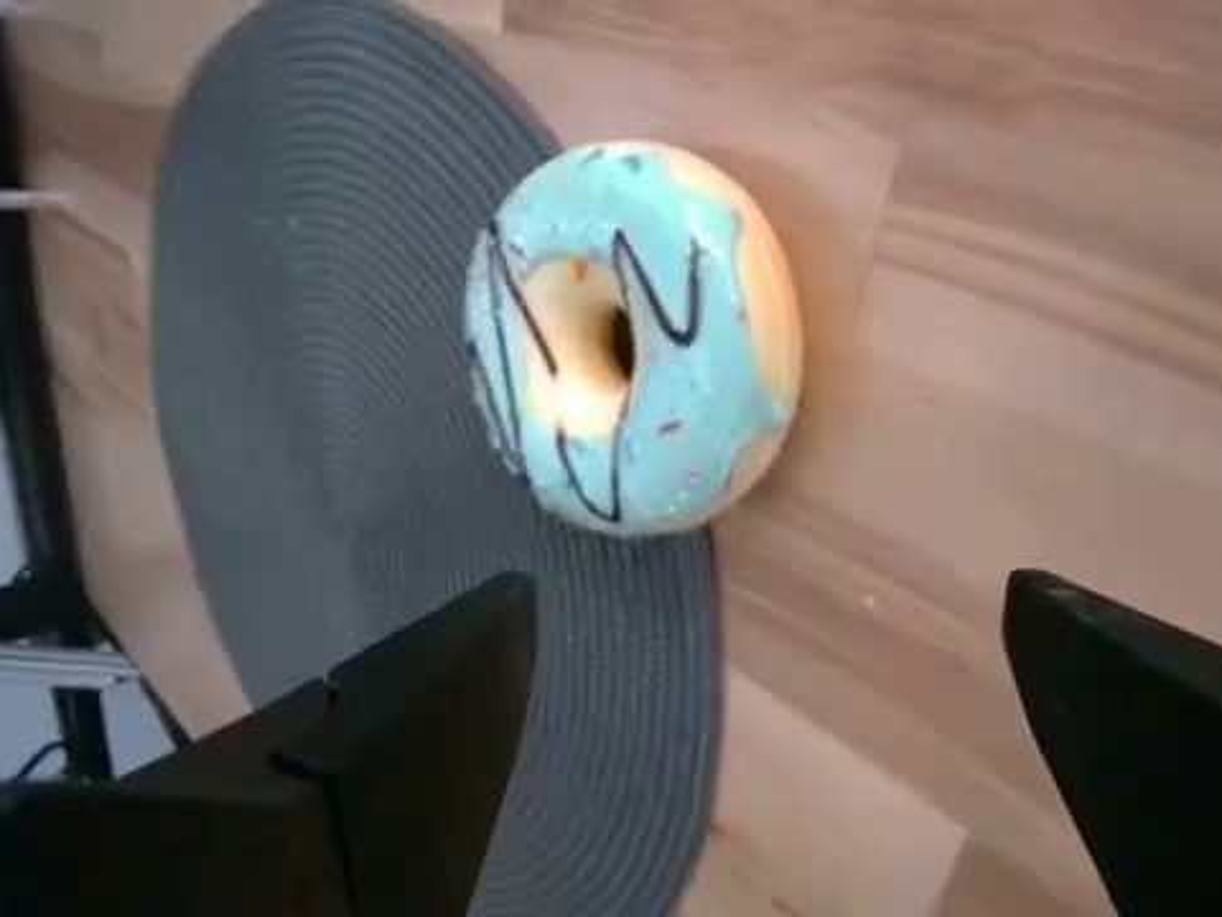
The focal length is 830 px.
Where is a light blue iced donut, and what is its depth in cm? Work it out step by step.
Position in the image: (630, 301)
Endpoints: (633, 143), (633, 533)
Size in the image = 533 - 143 = 390 px
Physical size ≈ 7.9 cm
Depth = focal length · physical size / size in the image = 830 · 7.9 / 390 = 16.8 cm
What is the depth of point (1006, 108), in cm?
13.8
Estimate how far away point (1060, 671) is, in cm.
9.2
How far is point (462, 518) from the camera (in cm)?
26.8
